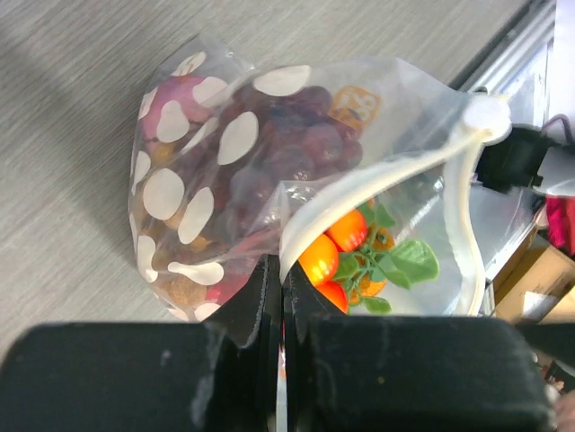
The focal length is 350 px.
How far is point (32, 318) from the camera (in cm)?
28.1
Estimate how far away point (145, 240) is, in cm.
20.6
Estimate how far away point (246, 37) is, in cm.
29.8
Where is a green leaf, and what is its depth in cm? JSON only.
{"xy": [411, 256], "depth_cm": 20.5}
